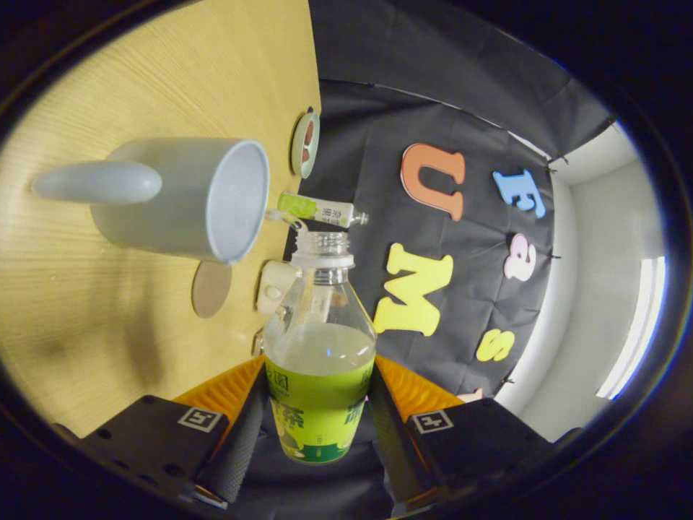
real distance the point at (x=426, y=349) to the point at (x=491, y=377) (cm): 61
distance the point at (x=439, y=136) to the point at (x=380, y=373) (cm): 99
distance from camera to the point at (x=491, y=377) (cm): 93
